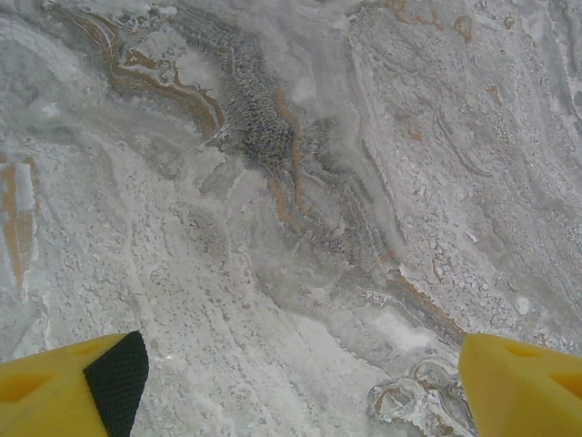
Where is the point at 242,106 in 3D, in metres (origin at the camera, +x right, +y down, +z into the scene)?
(-0.026, -0.054, 0.173)

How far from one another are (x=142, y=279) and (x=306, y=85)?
123 millimetres

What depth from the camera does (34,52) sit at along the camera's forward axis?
151 mm

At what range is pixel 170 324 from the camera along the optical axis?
160 millimetres

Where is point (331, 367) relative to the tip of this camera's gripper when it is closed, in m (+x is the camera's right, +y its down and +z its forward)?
(0.017, 0.039, 0.085)

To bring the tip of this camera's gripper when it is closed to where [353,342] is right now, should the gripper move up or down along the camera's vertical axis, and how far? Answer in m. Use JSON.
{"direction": "down", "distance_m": 0.028}

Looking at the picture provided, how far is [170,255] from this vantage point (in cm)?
16.1

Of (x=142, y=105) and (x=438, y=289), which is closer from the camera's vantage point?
(x=142, y=105)

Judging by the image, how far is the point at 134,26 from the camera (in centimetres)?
16.2

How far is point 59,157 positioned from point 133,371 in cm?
10.9

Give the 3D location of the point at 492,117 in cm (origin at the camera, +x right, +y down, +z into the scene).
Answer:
(11.8, -6.0, 21.1)

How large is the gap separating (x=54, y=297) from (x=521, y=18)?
0.298m

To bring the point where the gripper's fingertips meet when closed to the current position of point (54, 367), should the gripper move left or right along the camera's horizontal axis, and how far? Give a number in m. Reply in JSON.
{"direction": "left", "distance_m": 0.050}

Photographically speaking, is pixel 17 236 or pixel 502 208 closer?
pixel 17 236

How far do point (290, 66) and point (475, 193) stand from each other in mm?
126

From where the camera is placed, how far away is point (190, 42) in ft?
0.551

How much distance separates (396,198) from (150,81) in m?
0.135

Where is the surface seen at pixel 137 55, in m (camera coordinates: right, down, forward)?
(-0.072, -0.074, 0.162)

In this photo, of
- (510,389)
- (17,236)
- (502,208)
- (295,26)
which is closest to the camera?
(510,389)

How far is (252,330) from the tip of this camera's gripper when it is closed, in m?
0.081

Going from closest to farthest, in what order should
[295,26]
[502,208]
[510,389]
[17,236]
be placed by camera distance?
[510,389], [17,236], [295,26], [502,208]

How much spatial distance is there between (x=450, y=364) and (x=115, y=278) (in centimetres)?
17.8

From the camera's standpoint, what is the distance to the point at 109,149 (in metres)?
0.157

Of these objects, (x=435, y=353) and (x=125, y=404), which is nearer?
(x=125, y=404)

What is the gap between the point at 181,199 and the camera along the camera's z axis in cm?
16.4

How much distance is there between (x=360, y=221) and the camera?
186mm

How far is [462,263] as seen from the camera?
0.660 ft
